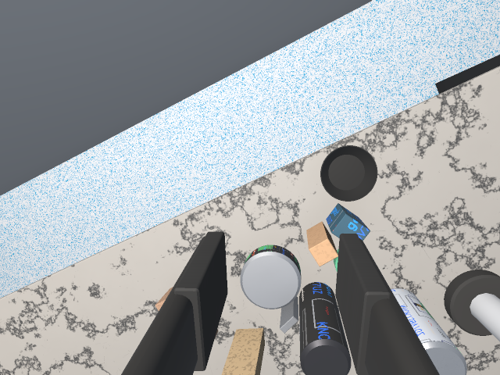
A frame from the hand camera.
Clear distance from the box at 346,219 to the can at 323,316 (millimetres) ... 81
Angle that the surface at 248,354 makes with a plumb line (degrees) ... 0
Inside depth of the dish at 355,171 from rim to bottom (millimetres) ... 18
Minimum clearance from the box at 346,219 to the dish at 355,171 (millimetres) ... 7
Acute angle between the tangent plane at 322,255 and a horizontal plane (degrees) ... 0
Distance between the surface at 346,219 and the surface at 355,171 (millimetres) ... 84
